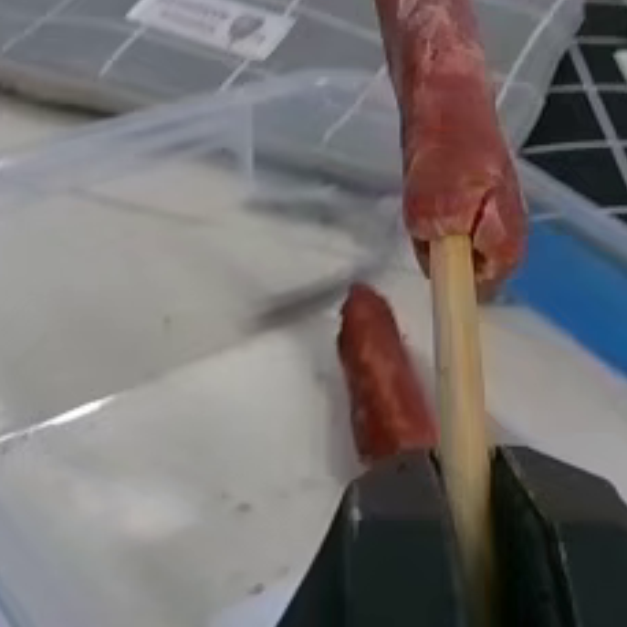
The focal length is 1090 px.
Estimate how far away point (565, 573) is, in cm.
7.0
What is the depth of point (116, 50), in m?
0.38
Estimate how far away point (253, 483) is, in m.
0.24
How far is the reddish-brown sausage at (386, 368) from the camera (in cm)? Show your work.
True span ≈ 1.6 cm
Opposite edges: (345, 378), (412, 362)
Span in the image = √((412 − 345)² + (378 − 362)²) = 69 px
Depth = focal length × true span ÷ span in the image = 1090 × 1.6 ÷ 69 = 25.3 cm
